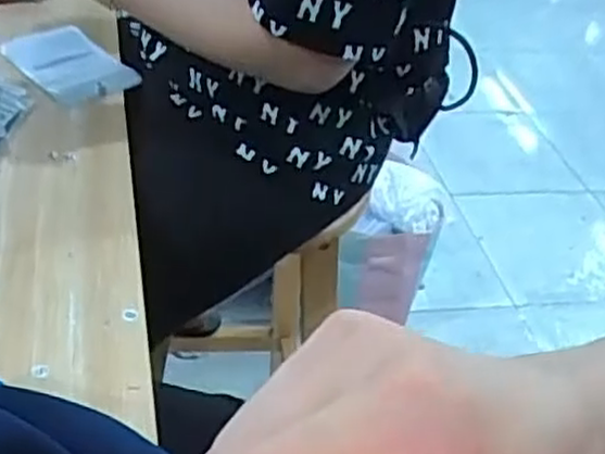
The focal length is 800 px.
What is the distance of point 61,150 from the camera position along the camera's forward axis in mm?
696

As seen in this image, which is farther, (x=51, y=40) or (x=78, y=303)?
(x=51, y=40)

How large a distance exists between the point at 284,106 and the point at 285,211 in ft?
0.311

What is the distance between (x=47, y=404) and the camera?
41.7 cm

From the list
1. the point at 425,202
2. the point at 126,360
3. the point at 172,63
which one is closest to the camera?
the point at 126,360

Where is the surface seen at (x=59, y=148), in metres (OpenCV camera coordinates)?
(-0.216, -0.070, 0.697)

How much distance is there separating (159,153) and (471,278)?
3.932 feet

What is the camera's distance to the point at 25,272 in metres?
0.577

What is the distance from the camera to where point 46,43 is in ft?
2.693

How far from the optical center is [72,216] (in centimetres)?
64.0

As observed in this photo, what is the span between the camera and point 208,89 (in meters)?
0.729

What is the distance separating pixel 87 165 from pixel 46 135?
0.059 metres

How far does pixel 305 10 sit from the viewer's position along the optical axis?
0.579 meters

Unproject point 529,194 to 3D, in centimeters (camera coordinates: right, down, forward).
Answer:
(57.1, -8.1, 207.5)

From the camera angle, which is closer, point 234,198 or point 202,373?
point 234,198

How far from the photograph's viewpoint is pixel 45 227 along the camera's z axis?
2.037ft

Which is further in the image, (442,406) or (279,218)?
(279,218)

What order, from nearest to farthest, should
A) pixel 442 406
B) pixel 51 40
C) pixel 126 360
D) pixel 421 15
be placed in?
pixel 442 406 < pixel 126 360 < pixel 421 15 < pixel 51 40

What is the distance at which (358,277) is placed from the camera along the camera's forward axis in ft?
5.016

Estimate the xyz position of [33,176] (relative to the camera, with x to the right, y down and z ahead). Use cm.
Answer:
(-22.7, -4.3, 66.2)

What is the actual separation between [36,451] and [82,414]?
0.107 feet

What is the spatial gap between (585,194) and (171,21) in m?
1.689
